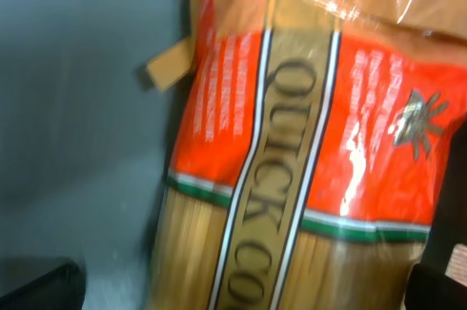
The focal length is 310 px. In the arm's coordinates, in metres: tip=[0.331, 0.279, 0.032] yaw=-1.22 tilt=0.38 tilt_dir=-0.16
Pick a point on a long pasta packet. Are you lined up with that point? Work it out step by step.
Long pasta packet: at (334, 99)
Going straight down, the gripper lands at: (235, 280)
Error right in the image: about 0.017 m
Error up in the image: about 0.052 m
Image right, in the arm's axes = (cos(yaw), sin(yaw)) = (cos(-1.22), sin(-1.22)) = (0.344, -0.939)
Image up, in the arm's axes = (-sin(yaw), cos(yaw)) = (0.939, 0.344)
Move = error right * image right + error up * image up = 0.017 * (0.344, -0.939) + 0.052 * (0.939, 0.344) = (0.055, 0.002) m
New position = tip + move = (0.331, 0.279) + (0.055, 0.002) = (0.386, 0.281) m
Distance to move = sqrt(0.055^2 + 0.002^2) = 0.055 m
Lined up (within 0.02 m)? 0.055 >= 0.02, so no
